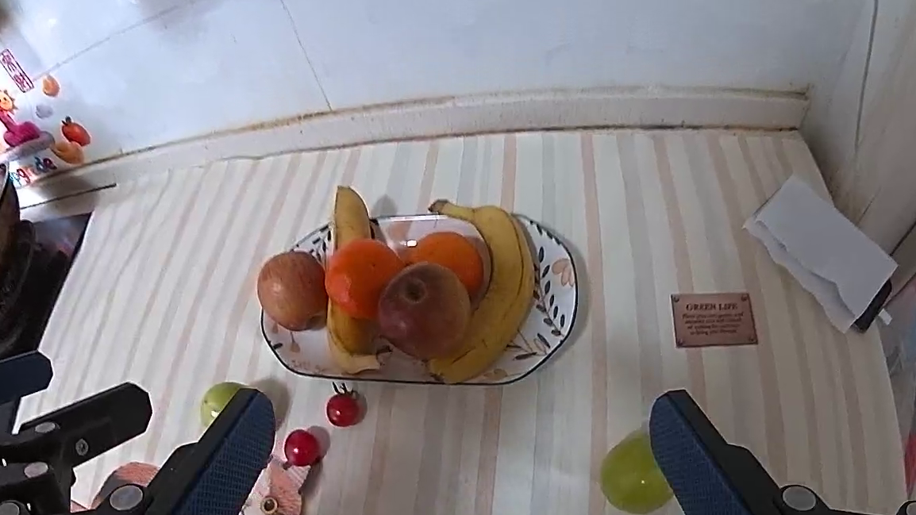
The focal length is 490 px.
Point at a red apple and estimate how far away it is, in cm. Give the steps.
Position in the image: (425, 311)
Endpoints: (408, 355), (441, 265)
Size in the image = sqrt((441 - 408)^2 + (355 - 265)^2) = 96 px
True size ≈ 6.4 cm
Distance = focal length * true size / size in the image = 490 * 6.4 / 96 = 32.7 cm
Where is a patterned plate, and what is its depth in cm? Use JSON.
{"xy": [562, 306], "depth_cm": 38.4}
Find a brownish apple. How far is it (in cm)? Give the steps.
Position in the image: (291, 290)
Endpoints: (287, 252), (295, 331)
Size in the image = sqrt((295 - 287)^2 + (331 - 252)^2) = 79 px
True size ≈ 6.6 cm
Distance = focal length * true size / size in the image = 490 * 6.6 / 79 = 40.9 cm
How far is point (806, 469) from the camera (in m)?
0.285
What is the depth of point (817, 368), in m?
0.325
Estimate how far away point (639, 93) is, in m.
0.478
